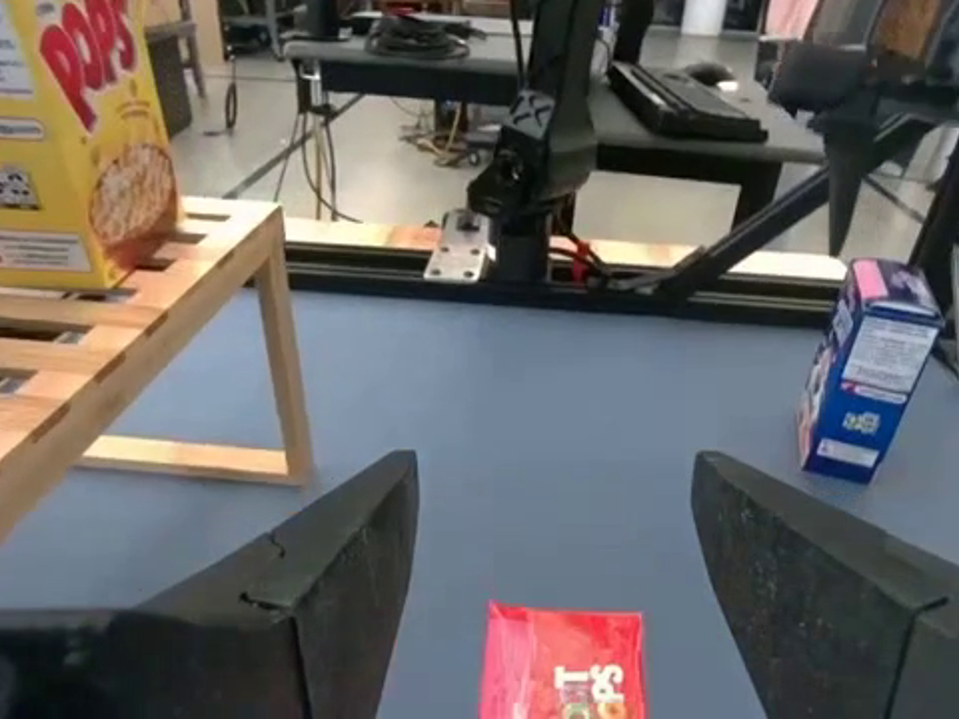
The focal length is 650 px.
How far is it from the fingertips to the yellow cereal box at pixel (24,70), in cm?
19.5 cm, roughly.
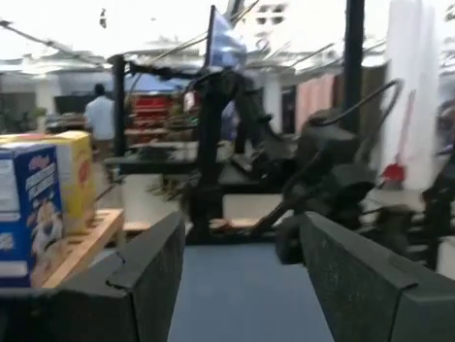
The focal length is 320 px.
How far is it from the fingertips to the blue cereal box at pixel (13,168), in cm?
22.0 cm, roughly.
